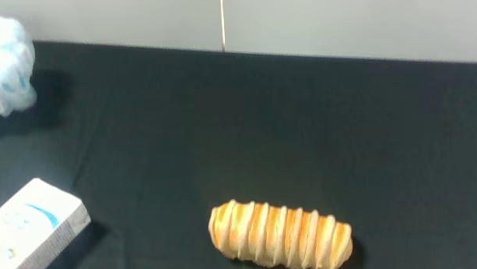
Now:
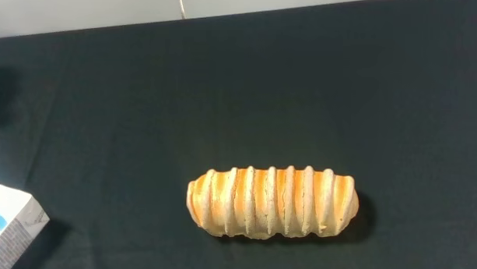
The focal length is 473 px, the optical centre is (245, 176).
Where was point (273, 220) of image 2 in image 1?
[279, 253]
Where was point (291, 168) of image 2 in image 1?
[300, 210]
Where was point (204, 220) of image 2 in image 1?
[221, 244]
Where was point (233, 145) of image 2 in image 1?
[253, 177]
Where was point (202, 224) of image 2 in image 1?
[219, 247]
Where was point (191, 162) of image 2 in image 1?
[215, 187]
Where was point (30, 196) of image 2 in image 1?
[80, 202]
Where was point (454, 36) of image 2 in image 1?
[461, 105]
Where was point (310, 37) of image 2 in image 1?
[333, 86]
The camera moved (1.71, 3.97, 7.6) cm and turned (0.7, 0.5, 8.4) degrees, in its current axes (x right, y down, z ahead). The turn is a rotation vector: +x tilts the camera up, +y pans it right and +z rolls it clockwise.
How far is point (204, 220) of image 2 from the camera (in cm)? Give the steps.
Match in image 1: (221, 244)
Lens distortion: small
Corrected for the turn = (221, 244) rotated by (-0.7, -0.5, -8.4) degrees = (227, 253)
Parallax in y = 253 − 220 = 33 px
Pixels from centre = 253 − 176 = 77 px
Depth = (focal length × move down − pixels from centre × move ahead) / parallax = (473 × 3.97 − 77 × 7.6) / 33 = (1877.81 − 585.2) / 33 = 1292.61 / 33 = 39.2 cm
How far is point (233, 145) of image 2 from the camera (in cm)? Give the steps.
Match in image 1: (253, 177)
Lens distortion: small
Corrected for the turn = (253, 177) rotated by (-0.7, -0.5, -8.4) degrees = (249, 182)
Parallax in y = 182 − 145 = 37 px
Pixels from centre = 182 − 176 = 6 px
Depth = (focal length × move down − pixels from centre × move ahead) / parallax = (473 × 3.97 − 6 × 7.6) / 37 = (1877.81 − 45.6) / 37 = 1832.21 / 37 = 49.5 cm
